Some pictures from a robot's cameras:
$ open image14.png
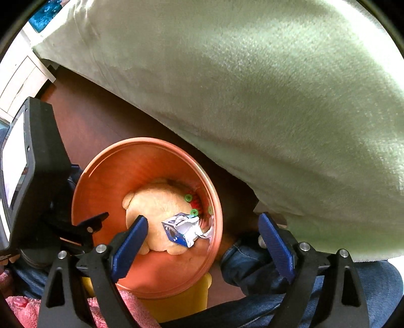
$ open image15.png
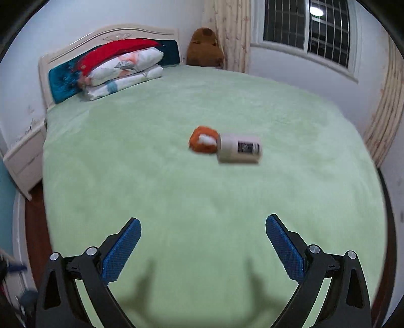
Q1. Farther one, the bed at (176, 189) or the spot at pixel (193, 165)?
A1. The spot at pixel (193, 165)

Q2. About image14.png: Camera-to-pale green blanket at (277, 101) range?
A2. About 0.07 m

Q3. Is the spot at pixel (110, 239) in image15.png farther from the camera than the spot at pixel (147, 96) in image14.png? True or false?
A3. False

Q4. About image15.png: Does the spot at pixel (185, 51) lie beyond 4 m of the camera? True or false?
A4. False

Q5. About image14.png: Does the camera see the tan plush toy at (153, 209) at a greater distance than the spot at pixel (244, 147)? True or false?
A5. True

